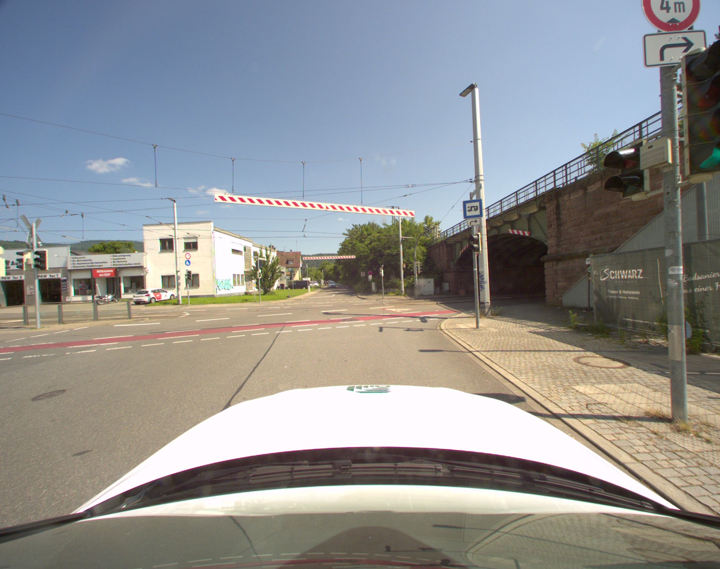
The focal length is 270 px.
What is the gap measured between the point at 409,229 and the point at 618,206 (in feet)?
67.4

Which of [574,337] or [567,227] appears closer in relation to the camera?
[574,337]

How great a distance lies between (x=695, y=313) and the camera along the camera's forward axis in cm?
482

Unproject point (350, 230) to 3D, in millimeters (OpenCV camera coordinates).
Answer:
(-3143, -11381, 59499)

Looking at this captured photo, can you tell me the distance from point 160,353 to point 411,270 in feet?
90.6

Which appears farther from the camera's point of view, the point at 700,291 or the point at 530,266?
the point at 530,266

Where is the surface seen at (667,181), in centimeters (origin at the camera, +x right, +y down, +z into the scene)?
(305, -101, 271)

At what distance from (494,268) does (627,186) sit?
96.0ft

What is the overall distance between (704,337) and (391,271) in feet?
95.4

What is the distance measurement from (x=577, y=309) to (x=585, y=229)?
11.4 feet

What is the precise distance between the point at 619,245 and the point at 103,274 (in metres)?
44.8

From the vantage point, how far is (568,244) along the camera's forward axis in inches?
505

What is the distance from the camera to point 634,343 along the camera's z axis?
5.62 meters

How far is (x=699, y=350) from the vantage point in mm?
4826

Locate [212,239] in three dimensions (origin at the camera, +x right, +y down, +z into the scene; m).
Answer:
(-16.28, -4.52, 28.68)

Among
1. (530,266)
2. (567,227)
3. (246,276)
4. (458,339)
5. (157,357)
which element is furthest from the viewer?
(246,276)

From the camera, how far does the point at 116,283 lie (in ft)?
107

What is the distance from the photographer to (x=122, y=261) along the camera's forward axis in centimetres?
3098

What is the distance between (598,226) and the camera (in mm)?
11237

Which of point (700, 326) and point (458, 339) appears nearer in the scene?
point (700, 326)

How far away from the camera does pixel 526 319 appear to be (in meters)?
9.61

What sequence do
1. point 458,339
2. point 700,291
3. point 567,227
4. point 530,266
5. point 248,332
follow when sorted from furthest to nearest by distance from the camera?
point 530,266
point 567,227
point 248,332
point 458,339
point 700,291

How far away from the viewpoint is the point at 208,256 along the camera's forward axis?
30.9m
